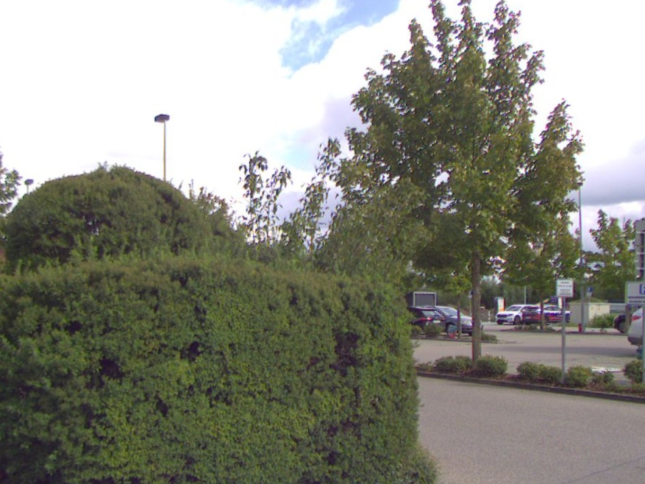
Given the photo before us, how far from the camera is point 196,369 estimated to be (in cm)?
358

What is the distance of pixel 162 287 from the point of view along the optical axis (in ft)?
11.7

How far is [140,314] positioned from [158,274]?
22 cm

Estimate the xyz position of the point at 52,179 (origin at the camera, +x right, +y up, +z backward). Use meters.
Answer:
(-1.90, 0.43, -4.97)

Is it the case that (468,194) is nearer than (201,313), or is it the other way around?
(201,313)

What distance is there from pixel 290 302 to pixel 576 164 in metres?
13.3

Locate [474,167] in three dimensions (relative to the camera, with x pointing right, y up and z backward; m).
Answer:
(3.00, 1.42, -15.54)

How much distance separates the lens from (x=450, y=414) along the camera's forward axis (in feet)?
33.1

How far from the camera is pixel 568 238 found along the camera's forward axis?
43884 mm

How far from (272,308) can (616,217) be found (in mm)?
41112

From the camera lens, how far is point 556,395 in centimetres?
1255

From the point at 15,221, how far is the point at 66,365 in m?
2.07

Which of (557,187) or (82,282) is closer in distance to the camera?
(82,282)

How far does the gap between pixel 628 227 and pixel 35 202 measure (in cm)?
4116

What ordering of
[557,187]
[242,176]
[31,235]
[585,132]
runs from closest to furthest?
1. [31,235]
2. [242,176]
3. [557,187]
4. [585,132]

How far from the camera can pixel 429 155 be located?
16791 millimetres

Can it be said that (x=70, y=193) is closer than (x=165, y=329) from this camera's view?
No

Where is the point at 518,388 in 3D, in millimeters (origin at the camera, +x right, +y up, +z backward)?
(3472, -2538, -13549)

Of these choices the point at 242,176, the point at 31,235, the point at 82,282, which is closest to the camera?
the point at 82,282

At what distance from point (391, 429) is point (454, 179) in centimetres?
616

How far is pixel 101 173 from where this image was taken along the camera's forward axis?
201 inches

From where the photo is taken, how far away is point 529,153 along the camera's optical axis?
55.9 ft

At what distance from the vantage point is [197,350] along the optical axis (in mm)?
3722
